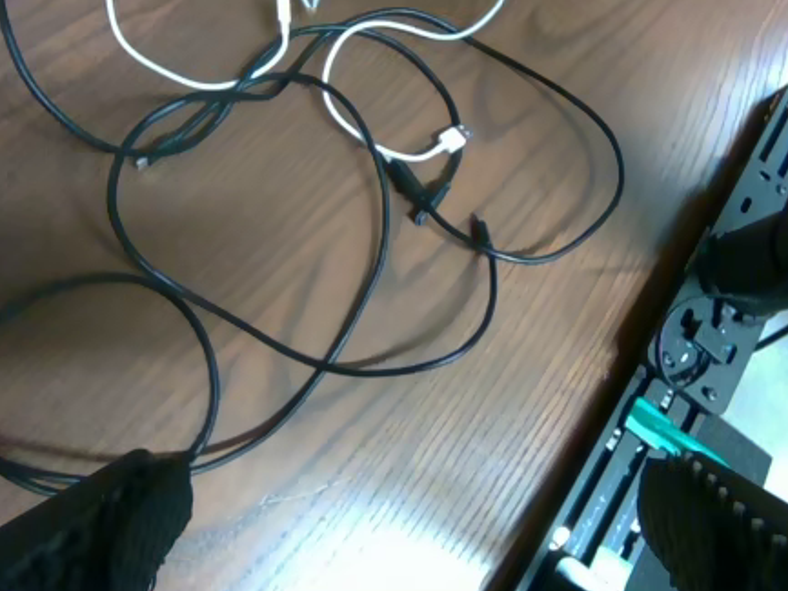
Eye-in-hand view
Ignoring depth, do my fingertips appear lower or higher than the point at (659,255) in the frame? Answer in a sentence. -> The fingertips are lower in the frame.
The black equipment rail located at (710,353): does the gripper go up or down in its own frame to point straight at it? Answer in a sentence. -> For pointing at the black equipment rail located at (710,353), the required vertical shift in the gripper's own frame is down.
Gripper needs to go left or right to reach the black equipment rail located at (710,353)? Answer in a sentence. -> To bring the tool in line with the black equipment rail located at (710,353), nudge it right.
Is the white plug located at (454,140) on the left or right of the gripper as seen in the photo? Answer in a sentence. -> Compared with the jaws, the white plug located at (454,140) is off to the right.
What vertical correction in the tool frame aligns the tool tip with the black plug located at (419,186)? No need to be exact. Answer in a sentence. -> The up/down offset of the black plug located at (419,186) from the tool axis, in the gripper frame, is 5 cm down.
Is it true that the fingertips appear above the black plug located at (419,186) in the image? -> No.
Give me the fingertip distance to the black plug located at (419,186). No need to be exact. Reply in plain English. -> Straight-line range from the fingertips to the black plug located at (419,186): 32 cm.
